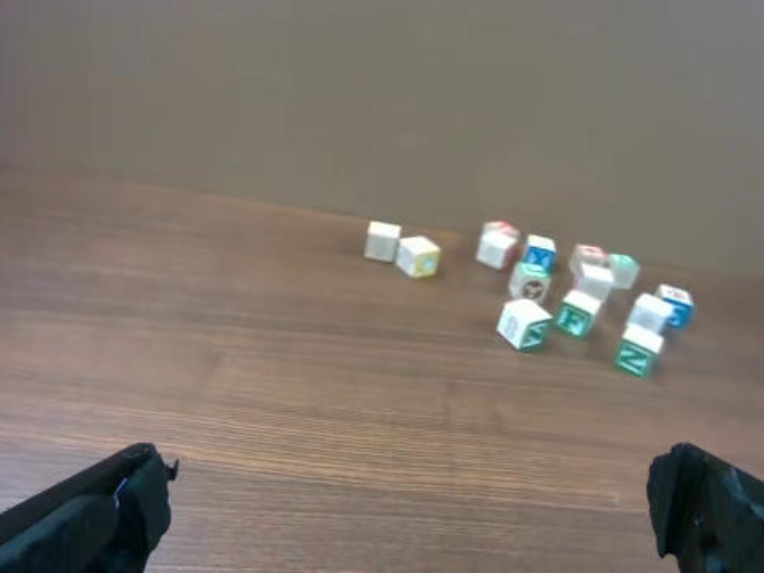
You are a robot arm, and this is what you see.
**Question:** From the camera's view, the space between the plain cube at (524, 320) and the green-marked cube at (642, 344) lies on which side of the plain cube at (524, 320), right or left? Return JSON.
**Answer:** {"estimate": "right"}

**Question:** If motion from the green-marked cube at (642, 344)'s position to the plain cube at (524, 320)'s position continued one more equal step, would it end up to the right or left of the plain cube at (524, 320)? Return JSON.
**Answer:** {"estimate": "left"}

